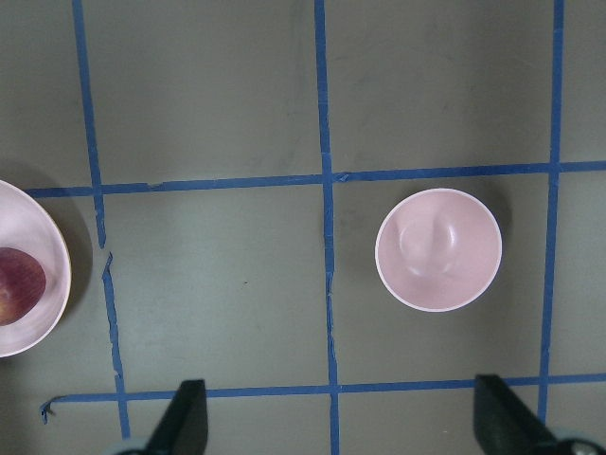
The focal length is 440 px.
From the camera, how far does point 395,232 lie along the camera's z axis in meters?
0.46

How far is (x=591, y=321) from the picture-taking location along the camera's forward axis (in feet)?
1.57

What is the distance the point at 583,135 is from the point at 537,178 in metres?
0.06

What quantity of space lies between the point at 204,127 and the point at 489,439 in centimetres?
39.1

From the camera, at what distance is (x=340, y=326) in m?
0.48

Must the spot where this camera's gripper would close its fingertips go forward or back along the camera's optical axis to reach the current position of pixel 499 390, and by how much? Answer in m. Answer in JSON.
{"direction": "back", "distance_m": 0.028}

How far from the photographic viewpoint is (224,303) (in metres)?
0.48

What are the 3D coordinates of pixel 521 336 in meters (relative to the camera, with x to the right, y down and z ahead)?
(0.238, 0.118, 0.482)

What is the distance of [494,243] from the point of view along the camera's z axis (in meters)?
0.43

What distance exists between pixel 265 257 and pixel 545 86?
0.33m

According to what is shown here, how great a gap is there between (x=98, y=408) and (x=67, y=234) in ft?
0.66

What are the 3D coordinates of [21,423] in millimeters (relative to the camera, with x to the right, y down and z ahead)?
(-328, 225, 506)

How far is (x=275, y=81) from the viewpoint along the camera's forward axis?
0.44 m

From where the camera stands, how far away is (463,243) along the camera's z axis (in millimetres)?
452

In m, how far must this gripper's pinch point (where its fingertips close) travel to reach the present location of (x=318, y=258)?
0.31

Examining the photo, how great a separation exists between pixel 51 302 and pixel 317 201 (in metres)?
0.30

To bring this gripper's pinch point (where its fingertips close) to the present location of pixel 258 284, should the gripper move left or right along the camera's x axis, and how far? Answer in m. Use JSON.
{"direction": "left", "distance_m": 0.061}

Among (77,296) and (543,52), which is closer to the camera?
(543,52)

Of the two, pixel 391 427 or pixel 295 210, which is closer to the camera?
pixel 295 210

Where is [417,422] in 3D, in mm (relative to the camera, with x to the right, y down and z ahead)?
(128, 220, 500)

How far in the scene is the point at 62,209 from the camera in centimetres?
46.5

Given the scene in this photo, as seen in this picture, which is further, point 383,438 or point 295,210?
point 383,438

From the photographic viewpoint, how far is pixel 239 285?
0.48 metres

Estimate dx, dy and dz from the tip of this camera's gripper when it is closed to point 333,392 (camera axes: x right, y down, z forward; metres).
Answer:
(0.021, 0.127, 0.335)

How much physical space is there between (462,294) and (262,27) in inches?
13.04
